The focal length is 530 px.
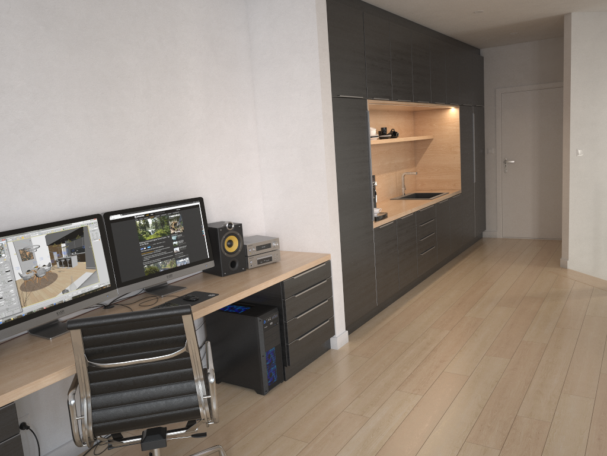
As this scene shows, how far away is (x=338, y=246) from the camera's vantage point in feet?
13.2

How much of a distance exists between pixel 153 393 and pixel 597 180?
5360 millimetres

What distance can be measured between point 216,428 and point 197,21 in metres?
2.59

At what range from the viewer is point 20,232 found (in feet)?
7.96

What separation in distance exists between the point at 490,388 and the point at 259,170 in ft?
7.44

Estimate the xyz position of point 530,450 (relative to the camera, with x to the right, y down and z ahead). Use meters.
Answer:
(1.13, 1.10, 2.61)

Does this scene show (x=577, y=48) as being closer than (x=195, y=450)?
No

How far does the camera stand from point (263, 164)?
4.12m

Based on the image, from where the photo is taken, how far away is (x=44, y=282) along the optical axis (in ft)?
8.22

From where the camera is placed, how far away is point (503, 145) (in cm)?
747

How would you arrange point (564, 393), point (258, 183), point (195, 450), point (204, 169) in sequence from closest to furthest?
1. point (195, 450)
2. point (564, 393)
3. point (204, 169)
4. point (258, 183)

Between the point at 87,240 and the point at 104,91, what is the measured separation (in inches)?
33.6

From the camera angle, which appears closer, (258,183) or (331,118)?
(331,118)

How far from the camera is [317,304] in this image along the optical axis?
379cm

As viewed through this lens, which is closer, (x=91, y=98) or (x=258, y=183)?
(x=91, y=98)

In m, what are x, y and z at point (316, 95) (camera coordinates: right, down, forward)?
(0.10, -0.95, 3.76)

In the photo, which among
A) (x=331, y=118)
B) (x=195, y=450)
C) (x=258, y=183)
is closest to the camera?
(x=195, y=450)

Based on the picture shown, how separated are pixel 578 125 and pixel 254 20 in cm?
372

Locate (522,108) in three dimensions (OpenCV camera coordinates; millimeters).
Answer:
(3023, -1649, 7255)

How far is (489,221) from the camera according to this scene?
7.76m

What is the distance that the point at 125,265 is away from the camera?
2.93 m

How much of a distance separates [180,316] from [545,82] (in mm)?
6622

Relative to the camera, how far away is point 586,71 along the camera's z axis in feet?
18.1
